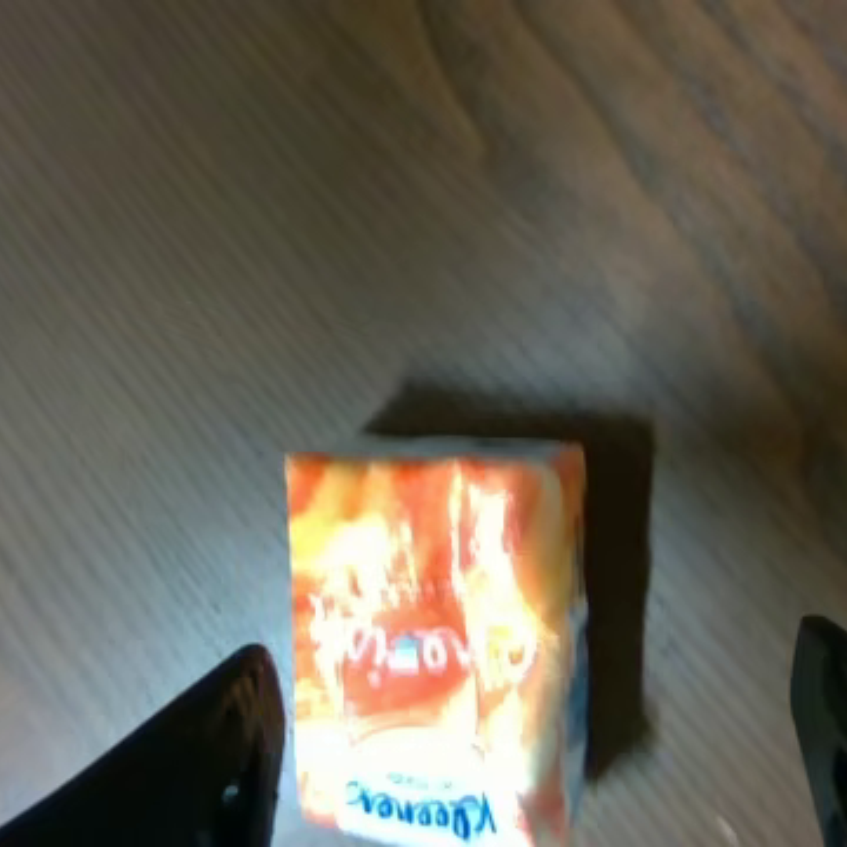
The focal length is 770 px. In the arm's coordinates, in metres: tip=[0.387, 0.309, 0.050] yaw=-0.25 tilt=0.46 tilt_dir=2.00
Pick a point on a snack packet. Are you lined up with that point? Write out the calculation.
Snack packet: at (431, 518)
Where the gripper would land: (571, 622)
Offset right in the picture ≈ -0.021 m
Offset up in the picture ≈ 0.017 m
Picture right, in the arm's axes = (cos(yaw), sin(yaw)) = (cos(-0.25), sin(-0.25)) = (0.969, -0.247)
Picture up, in the arm's axes = (-sin(yaw), cos(yaw)) = (0.247, 0.969)
Move = offset right · picture right + offset up · picture up = -0.021 · (0.969, -0.247) + 0.017 · (0.247, 0.969) = (-0.016, 0.022) m
Target = tip + move = (0.387, 0.309) + (-0.016, 0.022) = (0.371, 0.331) m
Length of the move = √((-0.016)² + 0.022²) = 0.027 m
Lined up (within 0.02 m)? 0.027 ≥ 0.02, so no
